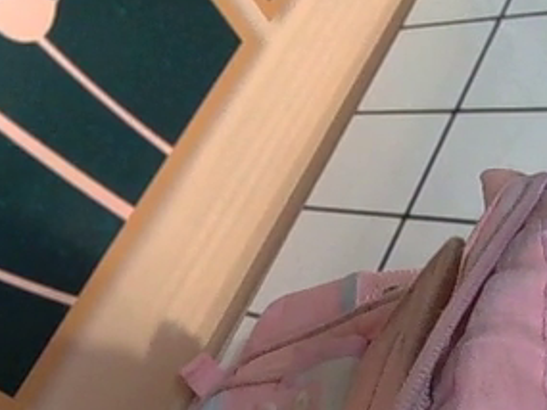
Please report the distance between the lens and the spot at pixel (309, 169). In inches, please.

25.3 in.

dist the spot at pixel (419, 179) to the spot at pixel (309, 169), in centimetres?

11.1 cm.

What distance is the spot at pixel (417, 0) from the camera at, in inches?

27.9 in.

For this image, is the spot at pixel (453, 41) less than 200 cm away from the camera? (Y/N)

Y.

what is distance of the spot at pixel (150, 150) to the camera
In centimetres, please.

54.2 cm.

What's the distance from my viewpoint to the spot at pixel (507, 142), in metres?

0.540 m.

